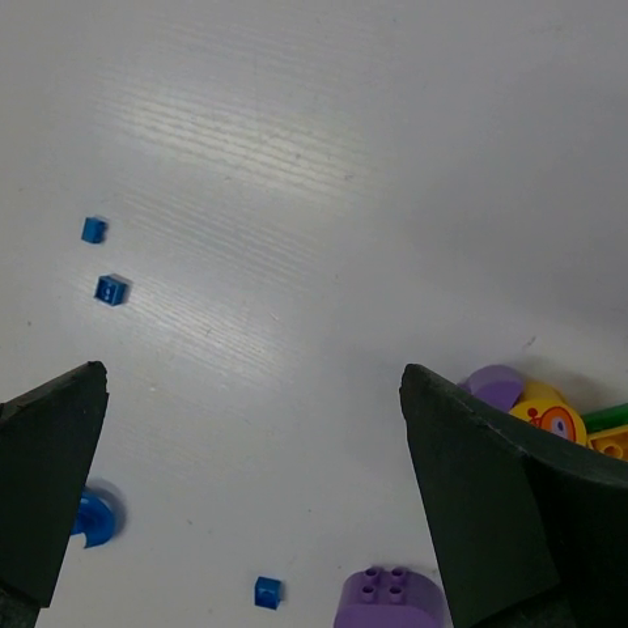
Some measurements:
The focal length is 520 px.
(1) Would shifting the gripper slightly leftward, as seen by the camera, bring it nearer to the purple oval brick at column 496, row 385? Return JSON.
Solution: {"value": "no"}
(2) In the camera image, with column numbers increasing leftward, does the purple oval brick at column 496, row 385 have a larger or smaller column number than the gripper? Return JSON.
Solution: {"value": "smaller"}
